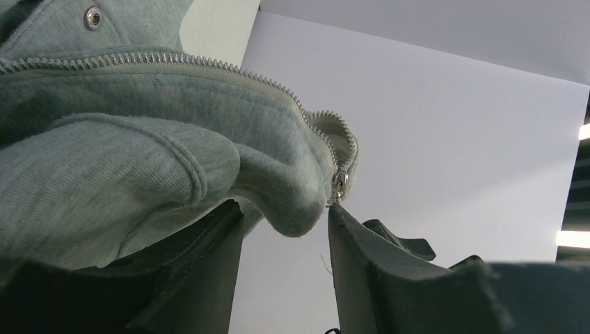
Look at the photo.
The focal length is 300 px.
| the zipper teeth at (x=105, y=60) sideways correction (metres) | left: 0.079 |
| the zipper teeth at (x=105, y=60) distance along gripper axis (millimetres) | 39 |
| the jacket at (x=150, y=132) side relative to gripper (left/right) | left |
